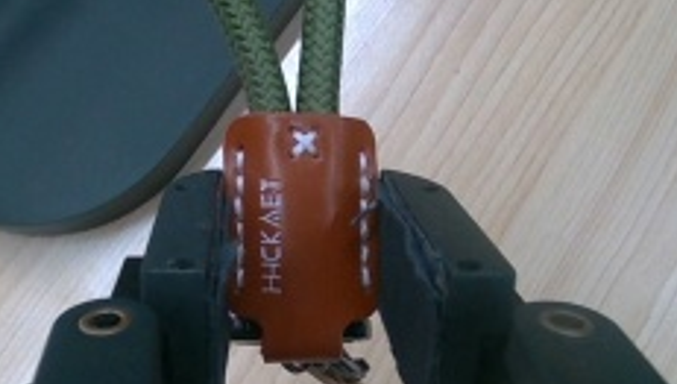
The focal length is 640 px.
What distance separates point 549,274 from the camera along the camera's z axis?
27.6cm

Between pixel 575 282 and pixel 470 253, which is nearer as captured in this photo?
pixel 470 253

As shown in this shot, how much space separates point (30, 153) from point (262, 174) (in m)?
0.211

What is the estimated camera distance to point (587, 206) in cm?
28.3

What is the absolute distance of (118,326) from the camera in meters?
0.072

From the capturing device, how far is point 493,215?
0.279 meters

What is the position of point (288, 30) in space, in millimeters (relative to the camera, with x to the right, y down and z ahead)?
(-23, -72, 290)

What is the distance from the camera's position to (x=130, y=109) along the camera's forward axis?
27.4cm

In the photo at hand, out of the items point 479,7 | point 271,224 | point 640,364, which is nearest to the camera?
point 640,364

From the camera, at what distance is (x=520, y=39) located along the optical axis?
11.66 inches

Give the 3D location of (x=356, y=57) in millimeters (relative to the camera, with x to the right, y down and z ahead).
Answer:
(7, -59, 289)

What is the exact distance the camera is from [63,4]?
0.283 m

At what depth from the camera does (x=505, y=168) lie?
284 mm

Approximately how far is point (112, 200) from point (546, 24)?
203 mm

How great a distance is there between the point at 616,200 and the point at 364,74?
0.392 ft

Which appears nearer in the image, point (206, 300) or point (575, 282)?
point (206, 300)

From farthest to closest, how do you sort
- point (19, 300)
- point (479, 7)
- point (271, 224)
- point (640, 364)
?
point (479, 7), point (19, 300), point (271, 224), point (640, 364)

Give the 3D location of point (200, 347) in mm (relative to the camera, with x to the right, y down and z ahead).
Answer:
(-18, 20, 79)

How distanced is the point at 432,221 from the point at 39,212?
0.720ft

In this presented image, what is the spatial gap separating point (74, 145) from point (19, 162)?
0.026 m

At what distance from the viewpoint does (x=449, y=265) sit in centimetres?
8.1

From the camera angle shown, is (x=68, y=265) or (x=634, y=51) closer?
(x=68, y=265)

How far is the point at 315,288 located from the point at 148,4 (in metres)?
0.229
